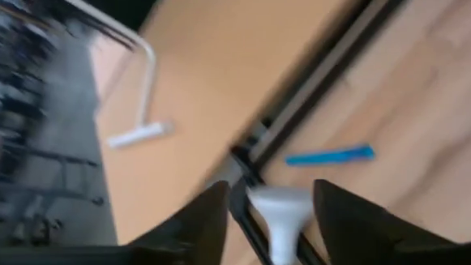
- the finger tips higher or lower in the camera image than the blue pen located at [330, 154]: lower
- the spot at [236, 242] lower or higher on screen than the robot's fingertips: lower
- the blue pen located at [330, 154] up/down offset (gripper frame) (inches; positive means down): 3.3
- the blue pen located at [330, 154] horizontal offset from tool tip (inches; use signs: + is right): 4.4
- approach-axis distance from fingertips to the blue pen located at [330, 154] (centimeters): 26.3
